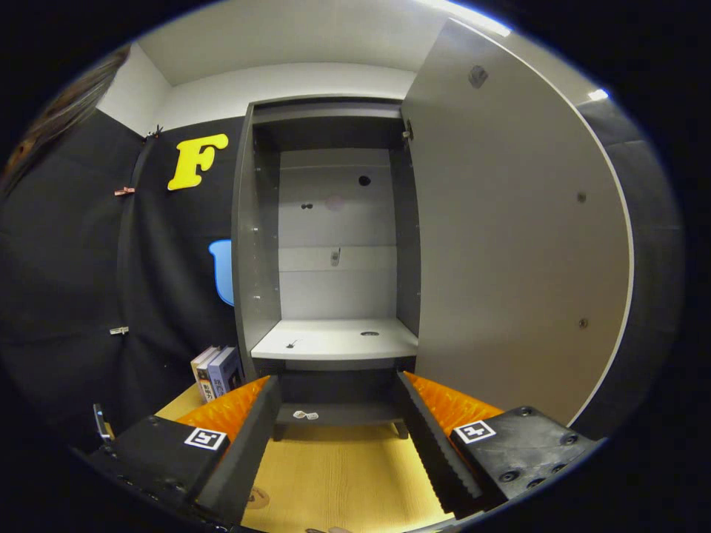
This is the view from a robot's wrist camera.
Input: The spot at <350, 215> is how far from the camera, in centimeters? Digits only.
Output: 68.1
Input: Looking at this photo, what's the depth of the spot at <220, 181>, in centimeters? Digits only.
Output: 82.8
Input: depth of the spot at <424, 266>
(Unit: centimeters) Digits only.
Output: 43.7
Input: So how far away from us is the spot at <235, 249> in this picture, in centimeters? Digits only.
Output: 39.9
